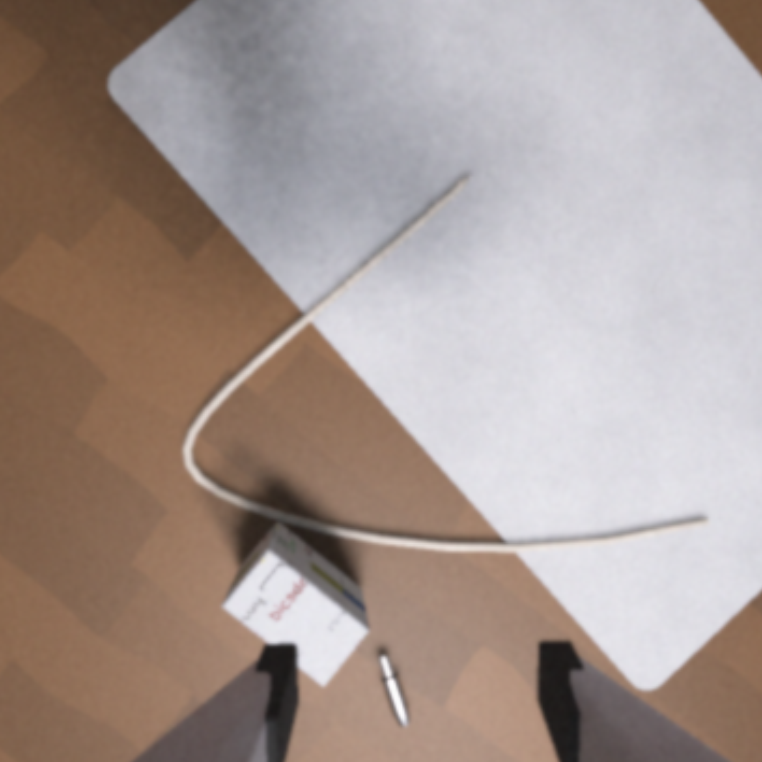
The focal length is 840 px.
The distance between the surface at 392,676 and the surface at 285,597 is 3.7 inches.
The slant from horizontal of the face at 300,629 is 0 degrees.
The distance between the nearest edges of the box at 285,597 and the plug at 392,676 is 1.0 inches.
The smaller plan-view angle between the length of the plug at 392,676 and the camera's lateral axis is 72 degrees.
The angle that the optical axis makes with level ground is 86 degrees.
